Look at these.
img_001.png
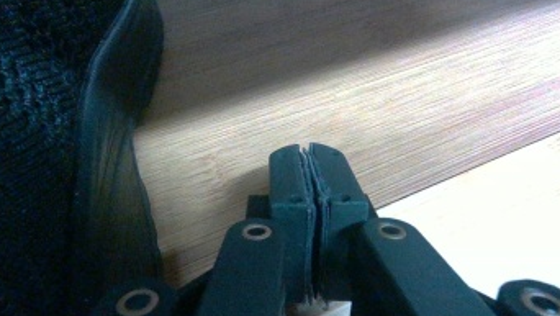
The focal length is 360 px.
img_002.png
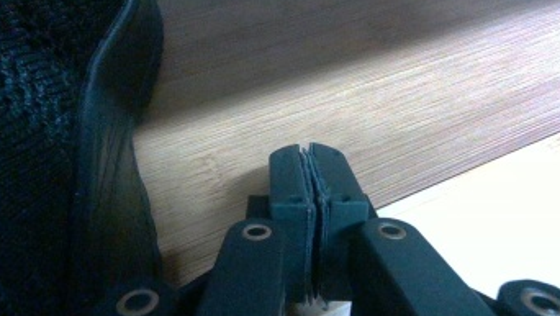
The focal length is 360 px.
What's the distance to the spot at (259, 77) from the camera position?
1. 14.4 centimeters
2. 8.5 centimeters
1. 14.4 centimeters

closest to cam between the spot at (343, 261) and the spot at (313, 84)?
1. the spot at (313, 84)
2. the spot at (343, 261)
2. the spot at (343, 261)

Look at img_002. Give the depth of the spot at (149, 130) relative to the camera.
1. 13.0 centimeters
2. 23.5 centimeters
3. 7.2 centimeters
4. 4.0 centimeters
1. 13.0 centimeters

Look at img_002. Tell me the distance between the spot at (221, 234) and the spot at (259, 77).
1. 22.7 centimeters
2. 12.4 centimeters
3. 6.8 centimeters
3. 6.8 centimeters

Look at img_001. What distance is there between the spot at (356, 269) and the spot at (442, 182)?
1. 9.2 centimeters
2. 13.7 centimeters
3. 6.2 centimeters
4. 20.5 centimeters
3. 6.2 centimeters

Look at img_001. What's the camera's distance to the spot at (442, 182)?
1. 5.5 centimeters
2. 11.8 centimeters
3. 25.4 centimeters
2. 11.8 centimeters

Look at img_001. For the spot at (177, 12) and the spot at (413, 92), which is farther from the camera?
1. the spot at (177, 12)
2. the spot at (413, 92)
1. the spot at (177, 12)

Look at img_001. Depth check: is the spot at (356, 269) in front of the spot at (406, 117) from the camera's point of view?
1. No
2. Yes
2. Yes

